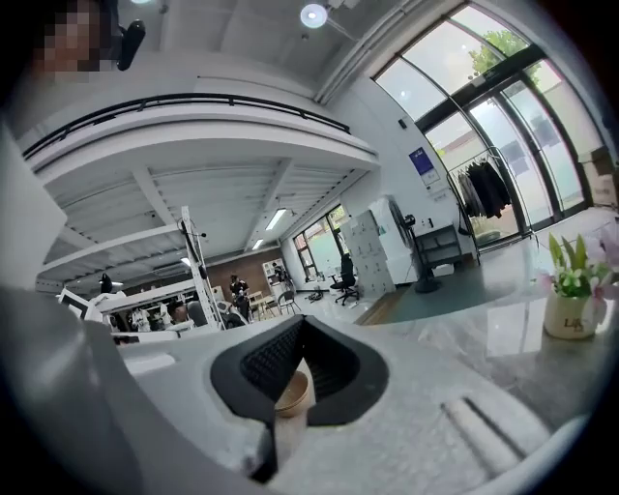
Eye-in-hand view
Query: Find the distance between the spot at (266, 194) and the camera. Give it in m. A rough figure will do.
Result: about 2.9m
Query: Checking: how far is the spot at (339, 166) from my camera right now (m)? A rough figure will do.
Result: about 2.9m
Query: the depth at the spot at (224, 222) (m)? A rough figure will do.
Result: about 3.5m
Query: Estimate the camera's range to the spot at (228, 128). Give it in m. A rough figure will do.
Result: about 1.2m
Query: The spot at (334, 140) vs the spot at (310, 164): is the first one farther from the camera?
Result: no
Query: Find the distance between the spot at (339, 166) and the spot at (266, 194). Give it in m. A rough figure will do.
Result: about 1.7m
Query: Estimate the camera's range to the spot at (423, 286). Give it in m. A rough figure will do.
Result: about 1.8m
